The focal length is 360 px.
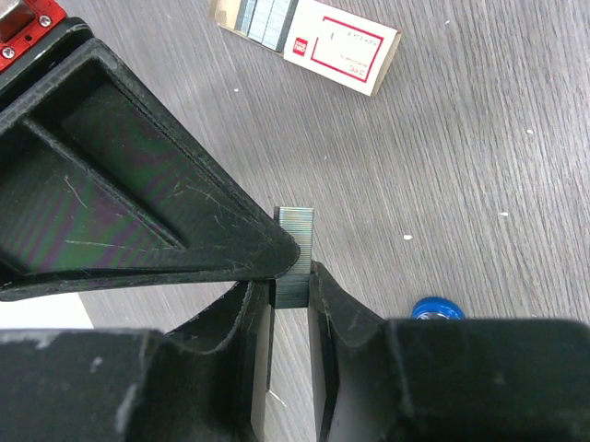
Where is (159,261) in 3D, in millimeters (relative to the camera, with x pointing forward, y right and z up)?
(100, -38, -11)

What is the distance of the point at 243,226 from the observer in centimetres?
10.6

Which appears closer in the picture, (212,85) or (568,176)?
(568,176)

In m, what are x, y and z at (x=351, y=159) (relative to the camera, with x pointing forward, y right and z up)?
(0.256, 0.039, 0.045)

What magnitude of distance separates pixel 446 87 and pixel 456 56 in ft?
0.06

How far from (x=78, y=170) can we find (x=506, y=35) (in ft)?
0.70

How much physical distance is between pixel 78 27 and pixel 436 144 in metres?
0.20

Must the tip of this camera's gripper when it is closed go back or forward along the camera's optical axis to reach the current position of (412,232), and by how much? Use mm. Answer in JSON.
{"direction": "forward", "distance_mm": 101}

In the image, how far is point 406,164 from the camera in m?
0.24

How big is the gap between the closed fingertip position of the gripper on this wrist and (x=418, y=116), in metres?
0.14

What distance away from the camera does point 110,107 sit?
0.09 meters

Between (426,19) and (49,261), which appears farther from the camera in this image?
(426,19)

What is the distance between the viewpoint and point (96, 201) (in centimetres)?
9.4

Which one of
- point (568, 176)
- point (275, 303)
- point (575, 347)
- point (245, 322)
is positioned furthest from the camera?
point (568, 176)

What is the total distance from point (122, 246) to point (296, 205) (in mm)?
201

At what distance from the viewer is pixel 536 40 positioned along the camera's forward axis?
185 mm

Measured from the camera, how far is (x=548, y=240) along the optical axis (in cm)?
21.1

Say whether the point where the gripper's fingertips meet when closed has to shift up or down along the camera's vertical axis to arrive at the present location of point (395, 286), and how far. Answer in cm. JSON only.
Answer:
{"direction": "down", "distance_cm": 3.0}

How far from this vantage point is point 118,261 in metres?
0.10

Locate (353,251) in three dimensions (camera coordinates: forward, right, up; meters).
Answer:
(0.280, 0.044, -0.022)

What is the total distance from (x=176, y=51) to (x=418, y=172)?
223 mm

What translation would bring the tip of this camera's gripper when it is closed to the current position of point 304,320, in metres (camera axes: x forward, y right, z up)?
(0.179, 0.011, -0.071)

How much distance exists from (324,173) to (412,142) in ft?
0.22

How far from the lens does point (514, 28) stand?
187 mm

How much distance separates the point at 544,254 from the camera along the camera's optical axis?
21.4 cm

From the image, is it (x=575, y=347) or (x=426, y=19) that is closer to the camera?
(x=575, y=347)

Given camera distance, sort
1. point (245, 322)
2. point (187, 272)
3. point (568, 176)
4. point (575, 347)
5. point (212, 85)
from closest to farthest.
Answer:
point (575, 347), point (245, 322), point (187, 272), point (568, 176), point (212, 85)
